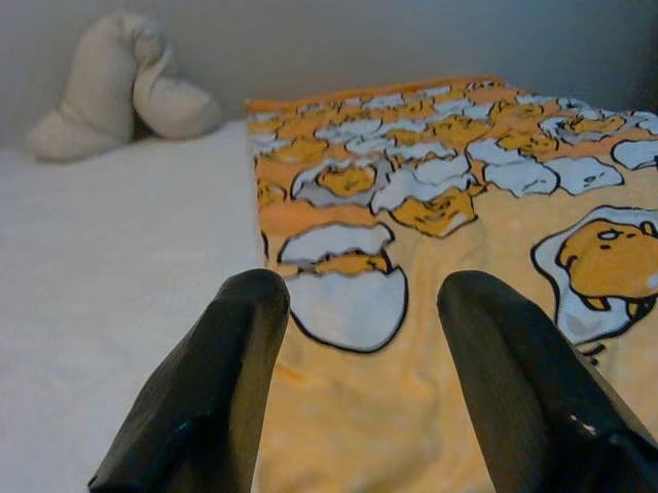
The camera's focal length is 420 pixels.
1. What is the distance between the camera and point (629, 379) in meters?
That's 0.30 metres.
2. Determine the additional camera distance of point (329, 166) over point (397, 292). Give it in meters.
My estimate is 0.34 metres.
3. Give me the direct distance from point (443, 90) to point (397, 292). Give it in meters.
That's roughly 0.93 metres.
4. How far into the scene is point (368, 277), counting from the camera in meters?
Roughly 0.42 metres.
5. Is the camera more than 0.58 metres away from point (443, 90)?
yes
